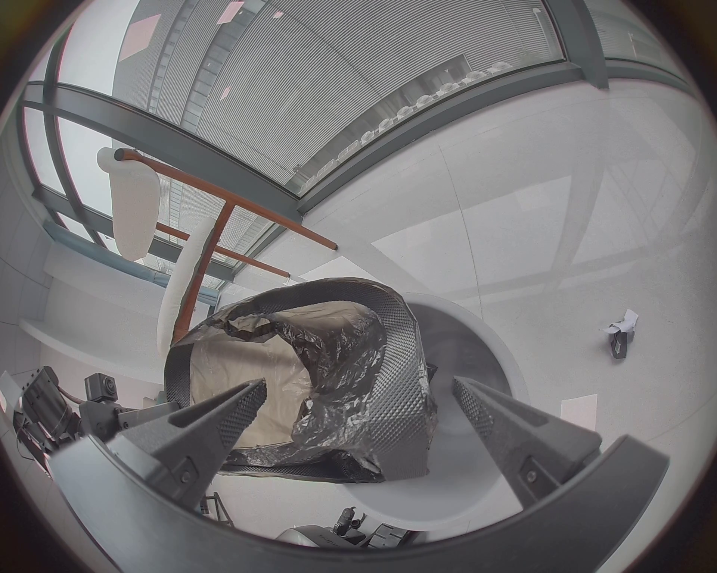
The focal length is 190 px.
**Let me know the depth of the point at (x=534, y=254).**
264mm

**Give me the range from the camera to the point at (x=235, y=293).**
1445mm

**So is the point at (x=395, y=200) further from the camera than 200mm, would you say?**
Yes

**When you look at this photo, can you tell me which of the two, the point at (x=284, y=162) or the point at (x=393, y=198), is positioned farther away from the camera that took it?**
The point at (x=284, y=162)

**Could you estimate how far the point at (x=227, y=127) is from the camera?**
521mm

